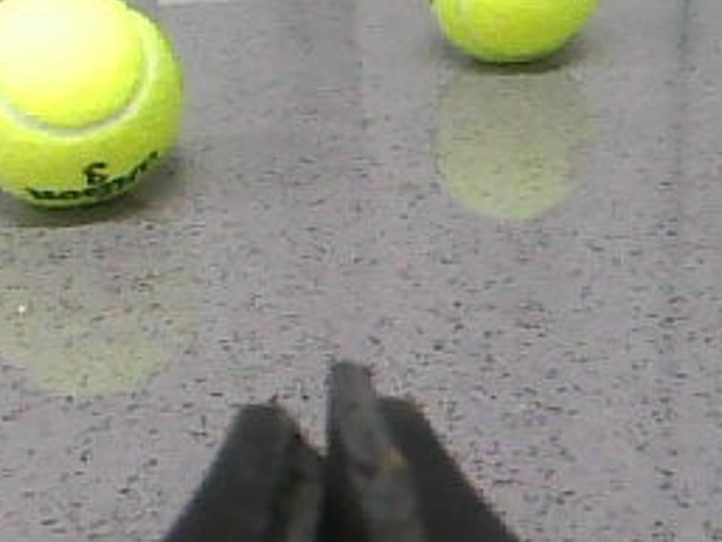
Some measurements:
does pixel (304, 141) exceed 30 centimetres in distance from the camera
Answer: yes
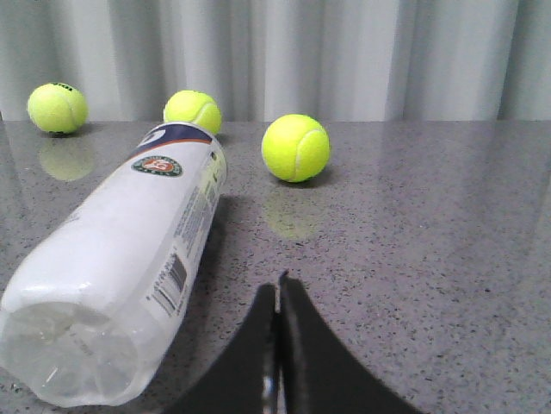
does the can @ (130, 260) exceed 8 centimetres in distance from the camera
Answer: yes
